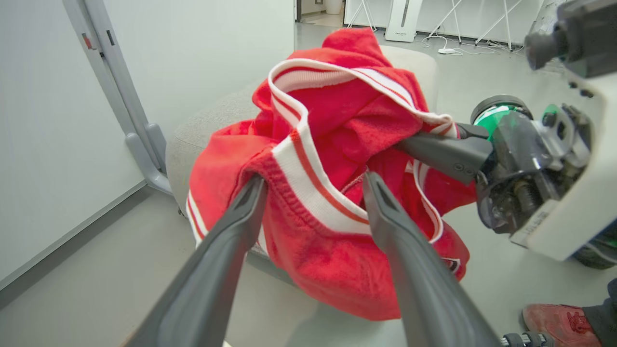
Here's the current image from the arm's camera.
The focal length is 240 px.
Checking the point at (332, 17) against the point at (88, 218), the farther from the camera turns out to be the point at (332, 17).
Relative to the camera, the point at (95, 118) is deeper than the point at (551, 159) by 47.3 cm.
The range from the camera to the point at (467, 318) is 4.7 cm.
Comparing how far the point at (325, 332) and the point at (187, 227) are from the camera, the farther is the point at (187, 227).
